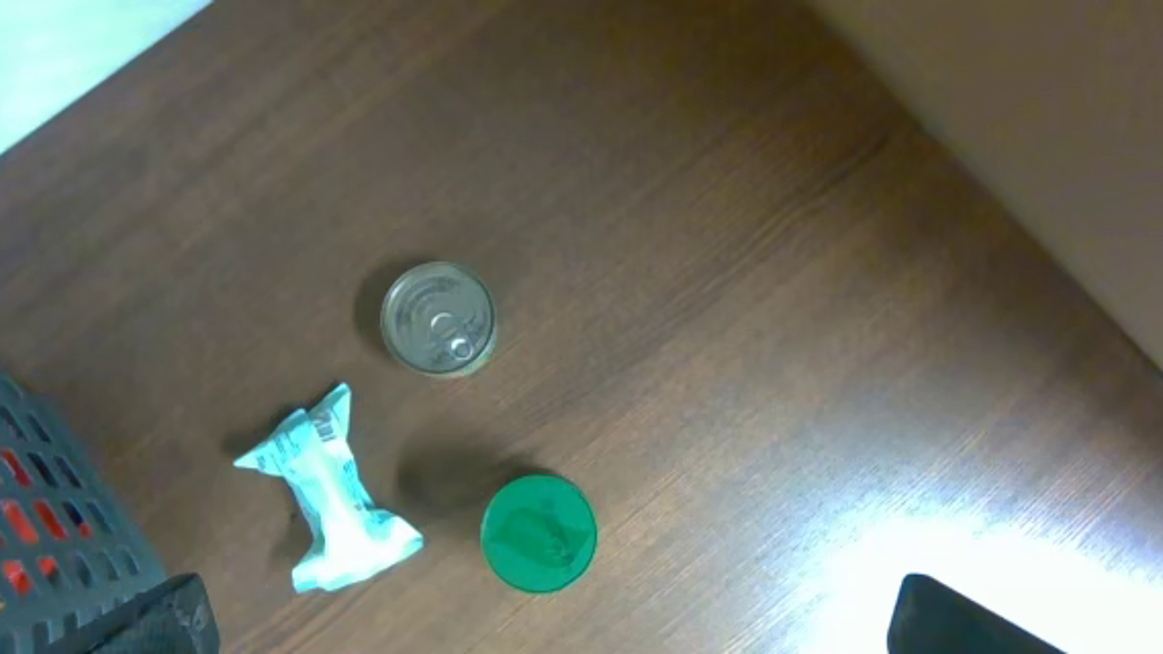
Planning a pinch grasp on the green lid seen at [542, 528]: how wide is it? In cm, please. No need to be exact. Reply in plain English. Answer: The span of the green lid seen at [542, 528] from edge to edge is 6cm.
